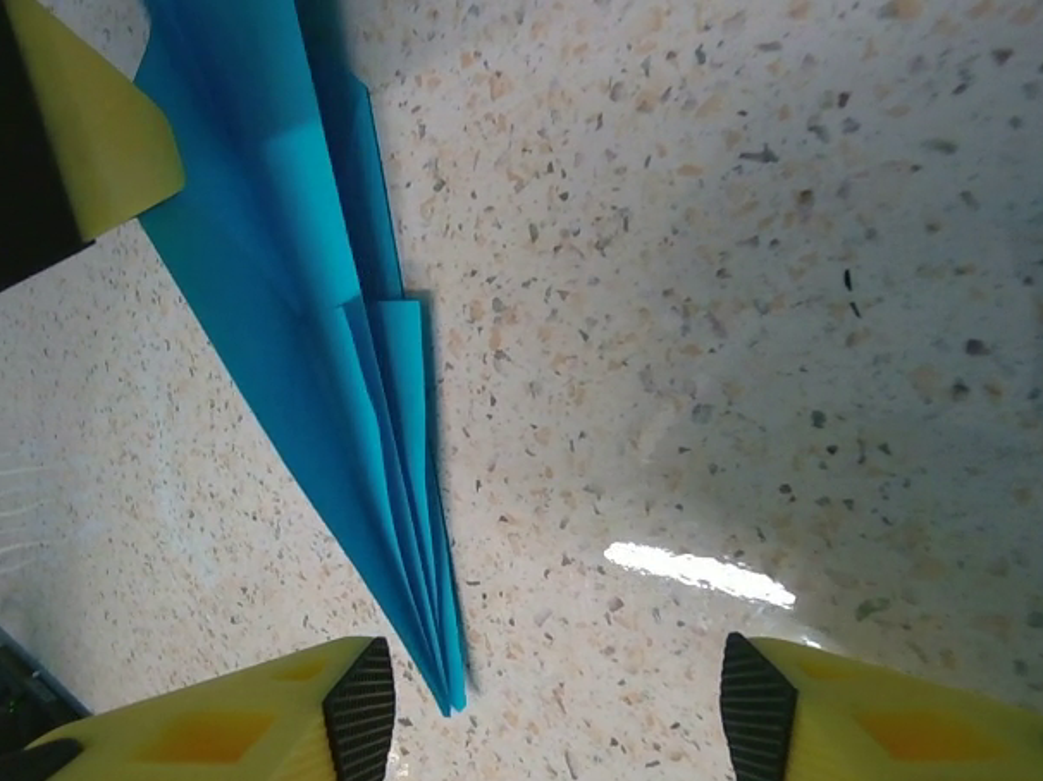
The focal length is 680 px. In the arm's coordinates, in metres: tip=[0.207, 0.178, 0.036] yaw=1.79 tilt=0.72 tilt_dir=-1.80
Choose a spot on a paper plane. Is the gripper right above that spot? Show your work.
Paper plane: at (322, 344)
Spot straight below the gripper: (666, 595)
Gap right in the picture ≈ -0.086 m
Gap up in the picture ≈ 0.042 m
Picture right, in the arm's axes = (cos(yaw), sin(yaw)) = (cos(1.79), sin(1.79)) = (-0.217, 0.976)
Picture up, in the arm's axes = (-sin(yaw), cos(yaw)) = (-0.976, -0.217)
Move = gap right * picture right + gap up * picture up = -0.086 * (-0.217, 0.976) + 0.042 * (-0.976, -0.217) = (-0.022, -0.093) m
New position = tip + move = (0.207, 0.178) + (-0.022, -0.093) = (0.185, 0.085) m
Distance to move = sqrt((-0.022)^2 + (-0.093)^2) = 0.096 m
Lined up (within 0.02 m)? 0.096 >= 0.02, so no
